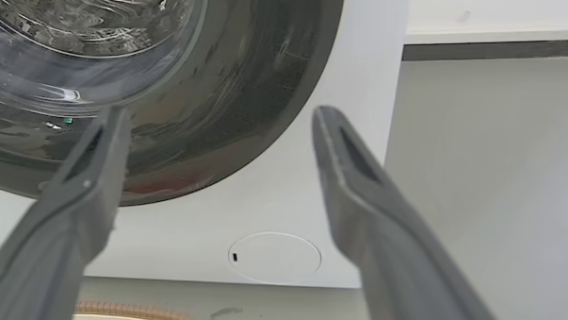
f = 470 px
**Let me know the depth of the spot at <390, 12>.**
approx. 14.7 inches

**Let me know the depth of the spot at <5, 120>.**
approx. 16.7 inches

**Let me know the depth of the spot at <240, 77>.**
approx. 14.7 inches

